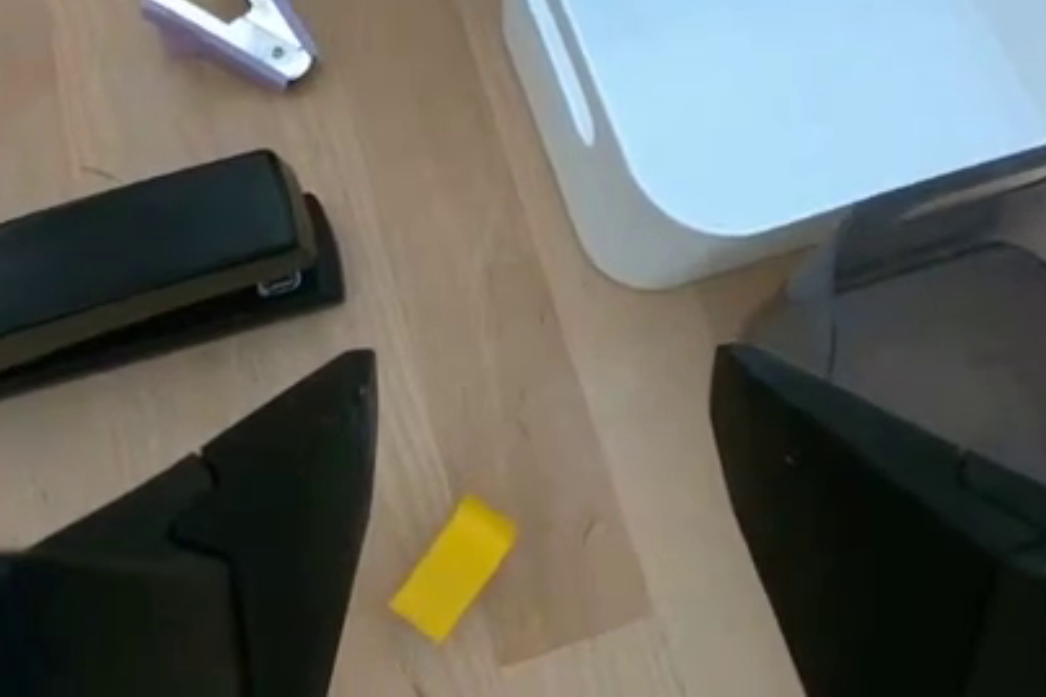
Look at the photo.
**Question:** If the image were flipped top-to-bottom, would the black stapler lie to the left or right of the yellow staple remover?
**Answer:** Left.

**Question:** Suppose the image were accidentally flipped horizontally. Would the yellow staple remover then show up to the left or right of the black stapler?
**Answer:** Left.

